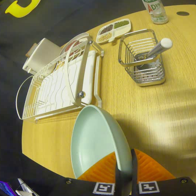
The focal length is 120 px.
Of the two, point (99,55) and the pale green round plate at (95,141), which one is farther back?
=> Of the pair point (99,55) and the pale green round plate at (95,141), the one farther out is point (99,55).
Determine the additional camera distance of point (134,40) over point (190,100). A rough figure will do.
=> Along the optical axis, point (134,40) is offset behind point (190,100) by 16 cm.
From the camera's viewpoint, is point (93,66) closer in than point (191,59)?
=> no
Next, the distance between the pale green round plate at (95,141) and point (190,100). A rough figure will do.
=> The actual distance between the pale green round plate at (95,141) and point (190,100) is close to 21 cm.
